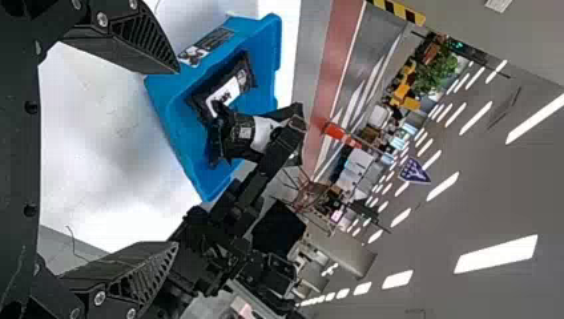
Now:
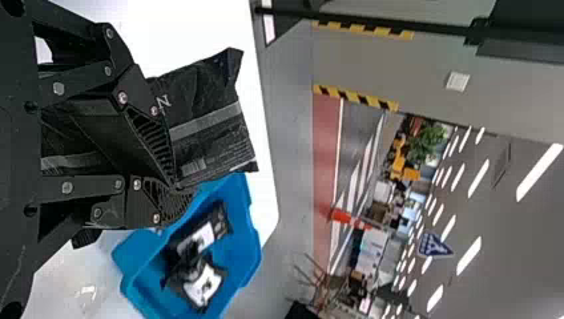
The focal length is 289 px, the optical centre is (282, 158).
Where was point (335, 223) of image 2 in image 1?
[327, 138]
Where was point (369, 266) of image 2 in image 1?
[348, 183]
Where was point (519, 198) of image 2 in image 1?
[508, 141]
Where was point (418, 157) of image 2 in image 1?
[422, 88]
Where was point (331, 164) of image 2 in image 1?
[336, 78]
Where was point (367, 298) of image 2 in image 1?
[340, 210]
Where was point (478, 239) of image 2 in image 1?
[455, 174]
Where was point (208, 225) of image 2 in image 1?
[233, 79]
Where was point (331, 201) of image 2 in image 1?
[328, 115]
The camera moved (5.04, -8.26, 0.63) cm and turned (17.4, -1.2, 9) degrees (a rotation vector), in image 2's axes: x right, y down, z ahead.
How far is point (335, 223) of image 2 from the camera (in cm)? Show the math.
Match in image 1: (327, 138)
Lens distortion: small
With the camera's turn undone = (327, 138) rotated by (-17.4, 1.2, -9) degrees = (338, 219)
Parallax in y = 219 - 223 = -4 px, too small to triangulate
Depth by eye ≈ 582.4 cm
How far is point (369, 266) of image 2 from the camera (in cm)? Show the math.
Match in image 1: (348, 183)
Lens distortion: small
With the camera's turn undone = (348, 183) rotated by (-17.4, 1.2, -9) degrees = (370, 264)
Parallax in y = 264 - 266 = -2 px, too small to triangulate
Depth by eye ≈ 893.5 cm
